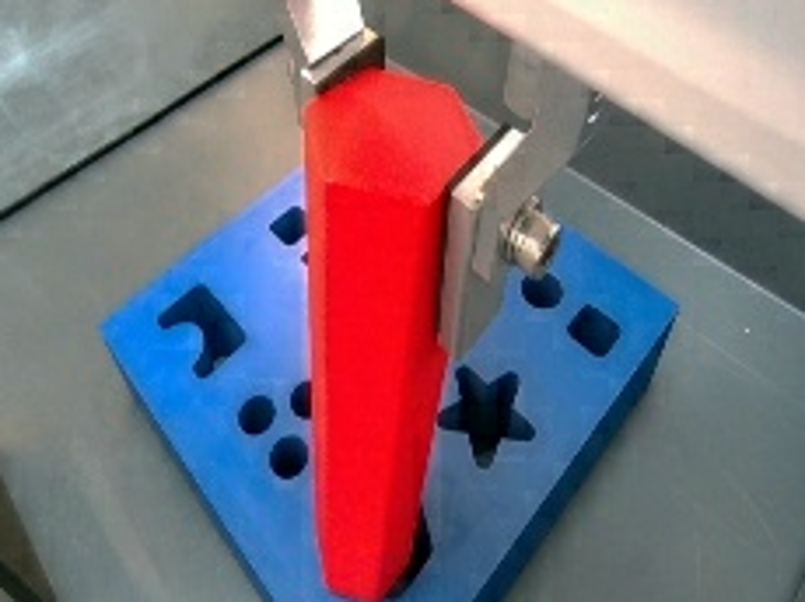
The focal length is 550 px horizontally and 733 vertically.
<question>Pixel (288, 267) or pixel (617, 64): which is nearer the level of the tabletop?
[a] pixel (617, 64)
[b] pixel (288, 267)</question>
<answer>[b]</answer>
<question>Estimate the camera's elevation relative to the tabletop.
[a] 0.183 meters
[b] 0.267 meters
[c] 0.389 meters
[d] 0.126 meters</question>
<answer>[b]</answer>
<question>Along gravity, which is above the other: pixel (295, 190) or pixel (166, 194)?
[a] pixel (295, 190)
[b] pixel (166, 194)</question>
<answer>[a]</answer>
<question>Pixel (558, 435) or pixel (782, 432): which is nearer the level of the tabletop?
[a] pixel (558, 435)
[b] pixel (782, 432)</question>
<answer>[b]</answer>
